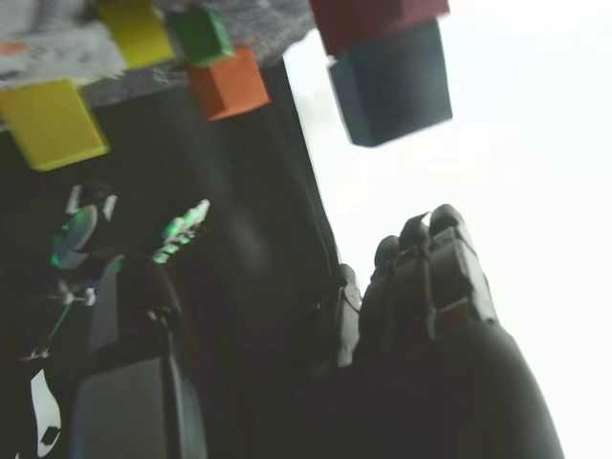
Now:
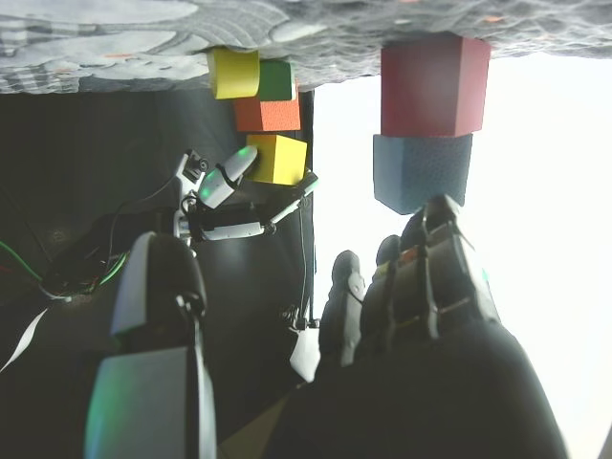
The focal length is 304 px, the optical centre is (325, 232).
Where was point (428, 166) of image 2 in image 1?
[391, 77]
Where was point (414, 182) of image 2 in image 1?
[377, 101]
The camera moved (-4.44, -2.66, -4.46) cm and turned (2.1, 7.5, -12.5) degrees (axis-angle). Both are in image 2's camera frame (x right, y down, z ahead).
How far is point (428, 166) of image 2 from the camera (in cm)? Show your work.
Match in image 1: (391, 77)
Lens distortion: small
Without the rotation = (391, 77) rotated by (-2.1, -7.5, 12.5) degrees = (379, 107)
Shift in y = 107 - 166 = -59 px
Pixels from centre = 107 - 232 = -125 px
Depth = (focal length · move down - pixels from centre · move ahead) / shift = (304 · (-2.66) - (-125) · (-4.46)) / (-59) = (-808.64 - 557.5) / (-59) = -1366.14 / (-59) = 23.2 cm
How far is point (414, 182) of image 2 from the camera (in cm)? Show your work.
Match in image 1: (377, 101)
Lens distortion: small
Without the rotation = (377, 101) rotated by (-2.1, -7.5, 12.5) degrees = (361, 126)
Shift in y = 126 - 182 = -56 px
Pixels from centre = 126 - 232 = -106 px
Depth = (focal length · move down - pixels from centre · move ahead) / shift = (304 · (-2.66) - (-106) · (-4.46)) / (-56) = (-808.64 - 472.76) / (-56) = -1281.4 / (-56) = 22.9 cm
